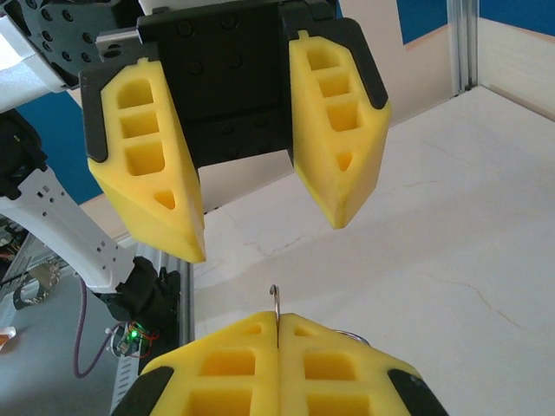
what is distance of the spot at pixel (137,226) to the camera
99 millimeters.
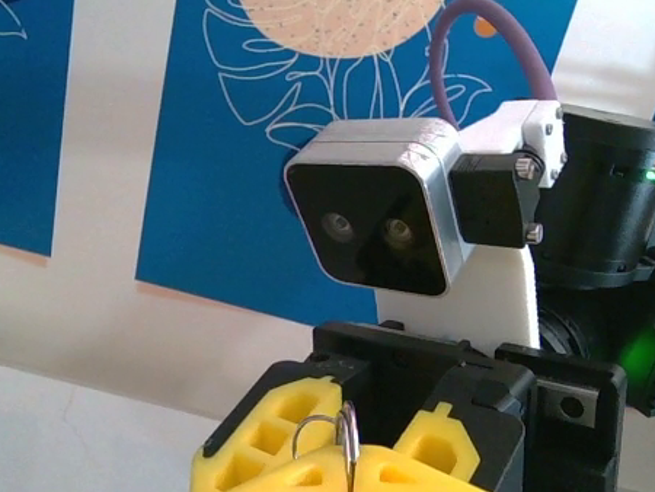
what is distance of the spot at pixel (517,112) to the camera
160 millimeters.
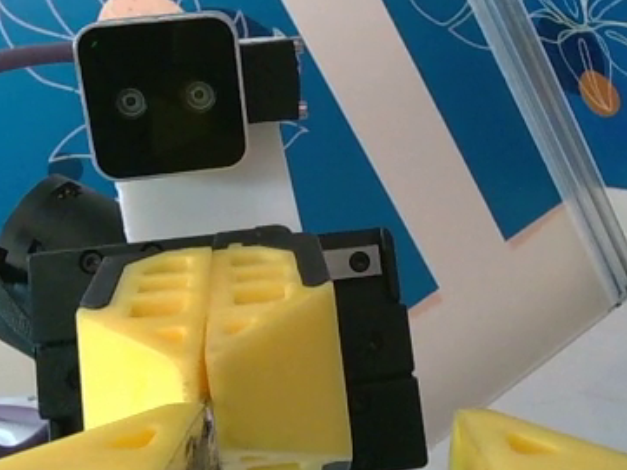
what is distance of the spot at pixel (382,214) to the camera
820 millimeters.
